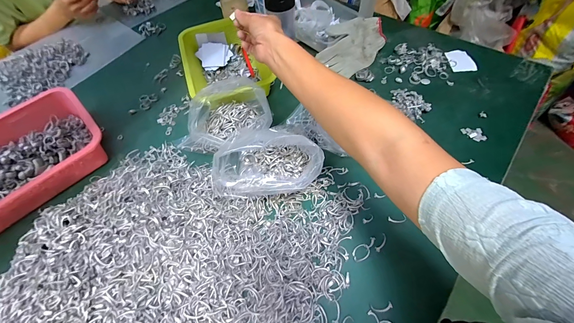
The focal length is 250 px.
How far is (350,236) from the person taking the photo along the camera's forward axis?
1.391 feet

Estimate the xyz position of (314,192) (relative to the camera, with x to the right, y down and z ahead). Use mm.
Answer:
(52, 57, 467)

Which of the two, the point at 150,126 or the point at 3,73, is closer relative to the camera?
the point at 150,126

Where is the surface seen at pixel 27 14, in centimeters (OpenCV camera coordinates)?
(-76.2, -43.1, 74.0)

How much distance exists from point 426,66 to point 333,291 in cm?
55.3

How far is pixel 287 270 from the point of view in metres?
0.391

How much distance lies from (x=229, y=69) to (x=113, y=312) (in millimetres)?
540

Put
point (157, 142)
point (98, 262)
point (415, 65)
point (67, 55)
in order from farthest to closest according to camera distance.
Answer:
point (67, 55)
point (415, 65)
point (157, 142)
point (98, 262)

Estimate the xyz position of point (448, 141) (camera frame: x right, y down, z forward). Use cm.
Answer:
(32.7, -4.1, 50.9)

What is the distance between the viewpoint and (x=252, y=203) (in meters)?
0.457

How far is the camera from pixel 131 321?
1.109 ft

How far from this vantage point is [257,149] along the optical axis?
465mm

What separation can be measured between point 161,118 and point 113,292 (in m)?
0.374

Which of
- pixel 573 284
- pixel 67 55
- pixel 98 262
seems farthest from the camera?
pixel 67 55

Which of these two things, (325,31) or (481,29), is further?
(481,29)

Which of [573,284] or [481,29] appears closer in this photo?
[573,284]

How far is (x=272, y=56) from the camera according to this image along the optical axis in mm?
359

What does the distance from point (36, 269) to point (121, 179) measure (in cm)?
16.8

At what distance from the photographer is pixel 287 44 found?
13.60 inches

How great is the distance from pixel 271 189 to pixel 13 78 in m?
0.781

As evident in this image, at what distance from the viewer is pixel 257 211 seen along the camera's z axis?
18.01 inches

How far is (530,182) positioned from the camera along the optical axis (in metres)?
1.220

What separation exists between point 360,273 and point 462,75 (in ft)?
1.700
